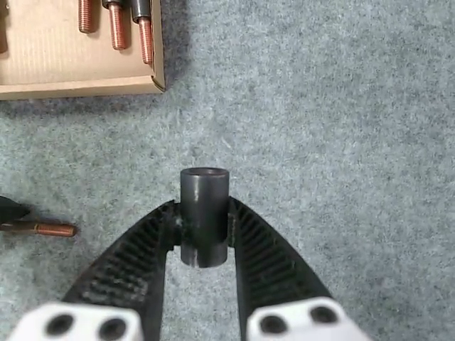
Input: Does the sleeve at x=203, y=190 measure less than 2 inches from side to side? (Y/N)
Output: Y
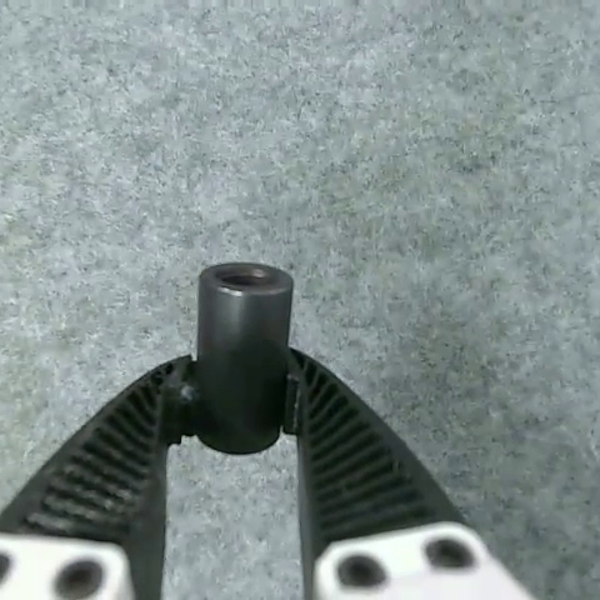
Input: Does the black cylindrical sleeve at x=245, y=313 measure less than 0.3 inches from side to side? (Y/N)
Output: N
